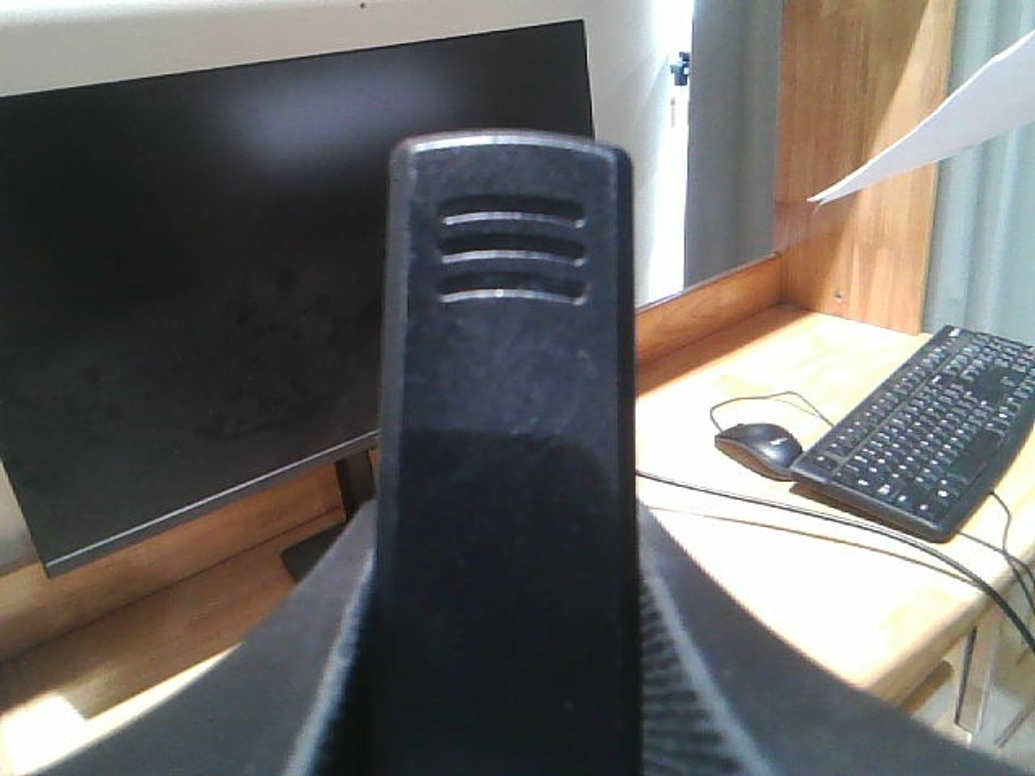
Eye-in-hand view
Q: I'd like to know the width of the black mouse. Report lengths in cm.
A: 5.5 cm.
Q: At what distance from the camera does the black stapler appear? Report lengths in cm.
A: 8.9 cm.
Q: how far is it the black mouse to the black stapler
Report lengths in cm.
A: 82.1 cm.
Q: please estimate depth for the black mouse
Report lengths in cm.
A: 85.5 cm.
